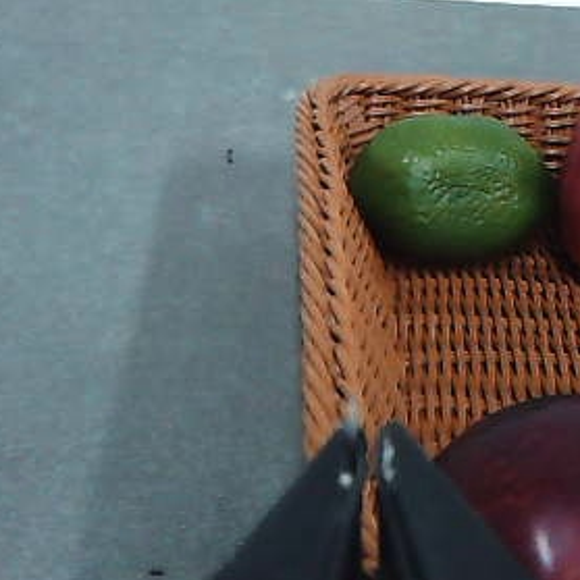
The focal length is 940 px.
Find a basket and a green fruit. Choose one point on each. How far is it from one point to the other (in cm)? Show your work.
Basket: at (431, 348), depth ≈ 33.3 cm
Green fruit: at (450, 188), depth ≈ 35.1 cm
Gap in the image plane ≈ 5.8 cm
Depth gap = 35.1 - 33.3 = 1.8 cm
Straight-line distance = √(gap in the image plane² + depth gap²) = √(5.8² + 1.8²) = 6.1 cm
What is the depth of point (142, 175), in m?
0.449
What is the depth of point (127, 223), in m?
0.411
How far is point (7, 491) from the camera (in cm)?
27.7
